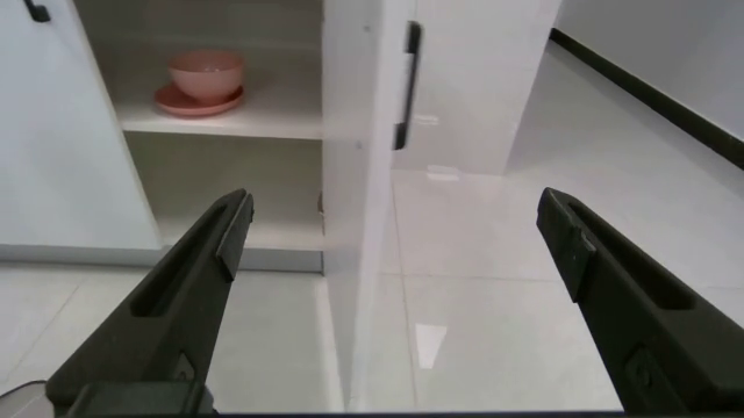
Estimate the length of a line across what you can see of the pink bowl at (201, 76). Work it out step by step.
True size ~ 12.6 cm
Endpoints: (172, 76), (242, 76)
Size in pixels = 242 - 172 = 70 px
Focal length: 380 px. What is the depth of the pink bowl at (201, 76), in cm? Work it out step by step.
Distance = focal length * true size / size in pixels = 380 * 12.6 / 70 = 68.4 cm
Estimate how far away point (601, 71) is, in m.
2.24
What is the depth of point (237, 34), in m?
1.06
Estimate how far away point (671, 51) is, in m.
1.79
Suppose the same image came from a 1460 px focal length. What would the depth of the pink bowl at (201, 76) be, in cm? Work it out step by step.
Distance = focal length * true size / size in pixels = 1460 * 12.6 / 70 = 262.8 cm
